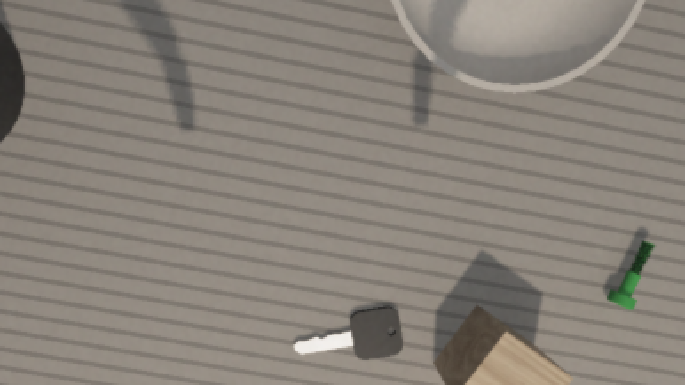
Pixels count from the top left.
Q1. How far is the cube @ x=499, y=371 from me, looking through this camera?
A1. About 18.8 centimetres.

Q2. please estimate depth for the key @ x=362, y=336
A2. 21.8 centimetres or so.

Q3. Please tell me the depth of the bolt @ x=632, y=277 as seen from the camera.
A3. Somewhere near 21.7 centimetres.

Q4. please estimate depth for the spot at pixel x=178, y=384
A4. Approximately 21.8 centimetres.

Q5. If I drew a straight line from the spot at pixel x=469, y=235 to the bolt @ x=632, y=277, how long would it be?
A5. Straight line: 7.6 centimetres.

